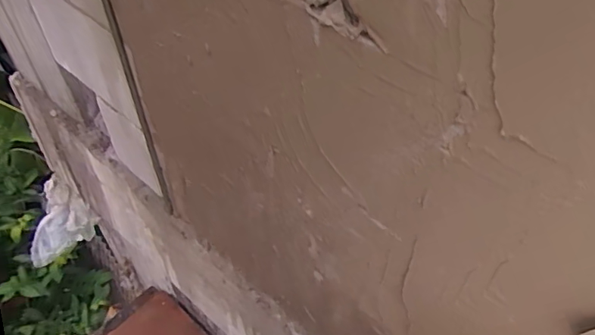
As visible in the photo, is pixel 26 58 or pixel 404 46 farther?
pixel 26 58

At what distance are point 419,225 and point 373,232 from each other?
77 mm

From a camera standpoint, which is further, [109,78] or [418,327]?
[109,78]

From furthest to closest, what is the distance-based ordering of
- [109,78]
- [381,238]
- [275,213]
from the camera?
[109,78] > [275,213] > [381,238]

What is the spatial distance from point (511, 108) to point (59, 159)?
1371 millimetres

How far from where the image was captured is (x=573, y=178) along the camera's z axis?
332 mm

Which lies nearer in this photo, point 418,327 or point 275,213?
point 418,327

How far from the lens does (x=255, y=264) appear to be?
871 millimetres

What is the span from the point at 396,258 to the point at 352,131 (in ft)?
0.511

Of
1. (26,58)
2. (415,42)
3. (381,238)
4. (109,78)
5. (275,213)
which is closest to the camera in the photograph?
(415,42)

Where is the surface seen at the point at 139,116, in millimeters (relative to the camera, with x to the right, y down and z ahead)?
(-262, -85, 843)

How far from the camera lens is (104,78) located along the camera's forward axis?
0.859 m

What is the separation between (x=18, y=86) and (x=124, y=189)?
0.431 metres

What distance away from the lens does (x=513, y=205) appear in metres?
0.385

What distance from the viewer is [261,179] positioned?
65.9cm

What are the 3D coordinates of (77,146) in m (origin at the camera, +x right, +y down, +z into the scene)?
(-0.521, -0.049, 1.203)

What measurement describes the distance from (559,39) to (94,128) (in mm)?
1072

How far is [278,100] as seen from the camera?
0.523 metres

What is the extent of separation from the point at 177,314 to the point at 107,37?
107.0 cm

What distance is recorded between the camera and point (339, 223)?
580 mm

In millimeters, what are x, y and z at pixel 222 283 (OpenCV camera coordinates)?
(-152, 234, 1022)

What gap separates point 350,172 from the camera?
1.688 ft

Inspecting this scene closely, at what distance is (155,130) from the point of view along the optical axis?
2.730ft
